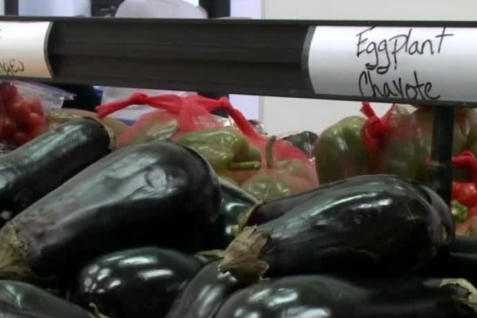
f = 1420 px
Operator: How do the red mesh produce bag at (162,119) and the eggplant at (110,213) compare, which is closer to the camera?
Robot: eggplant
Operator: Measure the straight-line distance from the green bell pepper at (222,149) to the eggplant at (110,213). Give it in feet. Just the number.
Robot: 1.3
